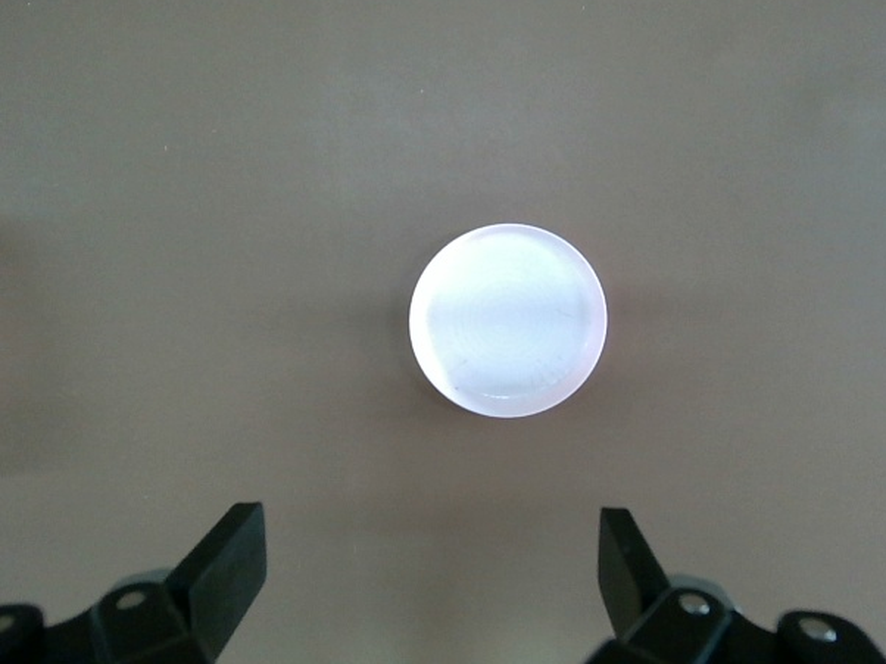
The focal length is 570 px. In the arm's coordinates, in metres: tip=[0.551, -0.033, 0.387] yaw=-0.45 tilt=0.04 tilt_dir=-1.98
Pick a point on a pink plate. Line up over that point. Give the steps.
Pink plate: pixel (507, 320)
Where the gripper would land: (458, 313)
Gap right in the image ≈ 0.046 m
Gap up in the image ≈ -0.007 m
Image right, in the arm's axes = (cos(yaw), sin(yaw)) = (cos(-0.45), sin(-0.45)) = (0.900, -0.435)
Image up, in the arm's axes = (-sin(yaw), cos(yaw)) = (0.435, 0.900)
Move = gap right × image right + gap up × image up = 0.046 × (0.900, -0.435) + (-0.007) × (0.435, 0.900) = (0.038, -0.026) m
New position = tip + move = (0.551, -0.033) + (0.038, -0.026) = (0.589, -0.059) m
Length of the move = √(0.038² + (-0.026)²) = 0.046 m
Lined up already (within 0.02 m)? 0.046 ≥ 0.02, so no
